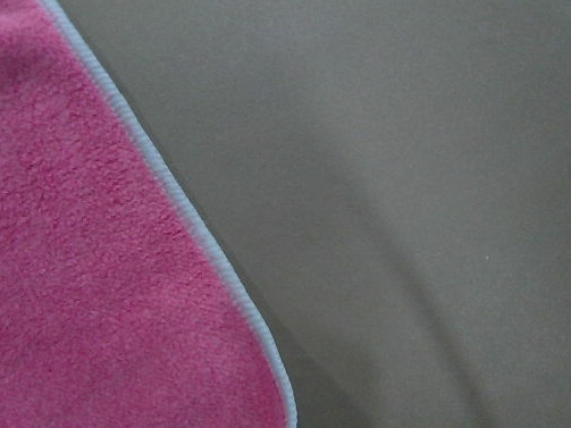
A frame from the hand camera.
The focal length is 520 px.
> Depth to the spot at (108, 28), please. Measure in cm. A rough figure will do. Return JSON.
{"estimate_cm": 20}
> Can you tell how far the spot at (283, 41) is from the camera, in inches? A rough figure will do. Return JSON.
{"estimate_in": 8}
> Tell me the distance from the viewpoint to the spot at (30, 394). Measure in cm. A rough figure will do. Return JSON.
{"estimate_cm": 19}
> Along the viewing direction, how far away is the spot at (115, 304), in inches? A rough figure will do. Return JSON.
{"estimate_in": 8}
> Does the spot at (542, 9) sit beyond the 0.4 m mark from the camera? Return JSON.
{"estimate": false}
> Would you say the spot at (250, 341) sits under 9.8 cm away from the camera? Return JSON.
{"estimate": false}
